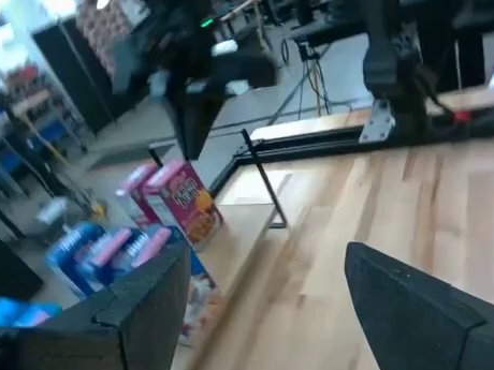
Q: hand left of the pink raisin bran box at pixel 175,193?
A: no
Q: Relative to the pink raisin bran box at pixel 175,193, how far left/right, up/down and forward/back is the pink cereal box at pixel 134,205, using the camera's directions?
A: left by 2.6 in, down by 0.7 in, forward by 1.1 in
